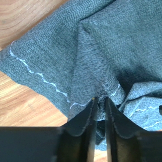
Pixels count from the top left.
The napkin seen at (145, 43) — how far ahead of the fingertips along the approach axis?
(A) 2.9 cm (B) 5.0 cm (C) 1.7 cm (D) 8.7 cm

B

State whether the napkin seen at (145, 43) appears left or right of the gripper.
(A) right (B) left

A

